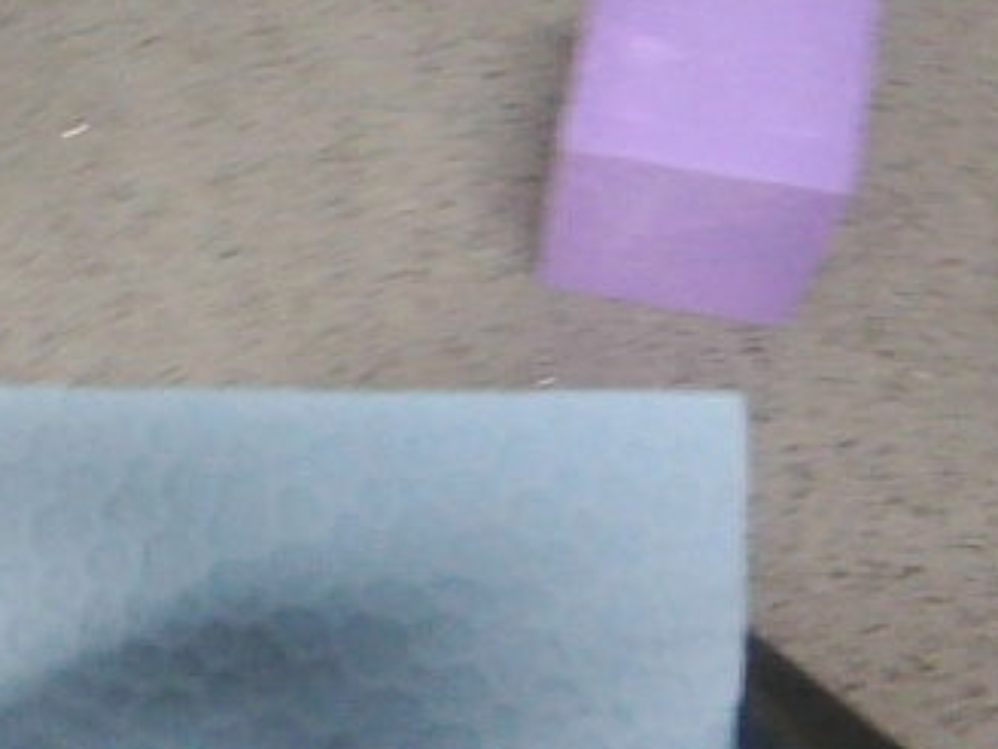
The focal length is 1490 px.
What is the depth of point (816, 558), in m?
0.331
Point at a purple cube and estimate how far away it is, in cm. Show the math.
Location: (713, 126)
Opposite edges: (566, 102), (860, 151)
Apparent size = √((860 - 566)² + (151 - 102)²) = 298 px
True size ≈ 6.0 cm
Depth = focal length · true size / apparent size = 1490 · 6.0 / 298 = 30.0 cm
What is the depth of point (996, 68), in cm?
38.3
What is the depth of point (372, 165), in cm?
37.9
